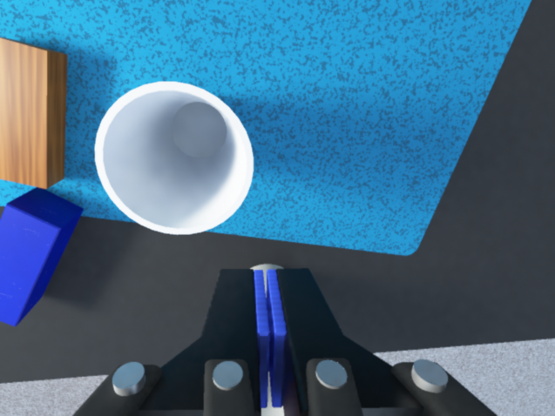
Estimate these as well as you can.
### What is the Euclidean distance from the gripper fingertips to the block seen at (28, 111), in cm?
19.9 centimetres

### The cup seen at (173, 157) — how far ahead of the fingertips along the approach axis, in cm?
13.5 centimetres

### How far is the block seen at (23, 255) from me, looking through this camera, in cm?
21.1 centimetres

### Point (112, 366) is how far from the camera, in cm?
31.3 centimetres

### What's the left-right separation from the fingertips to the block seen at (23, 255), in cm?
Left 16.7 centimetres

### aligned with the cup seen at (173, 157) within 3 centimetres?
No

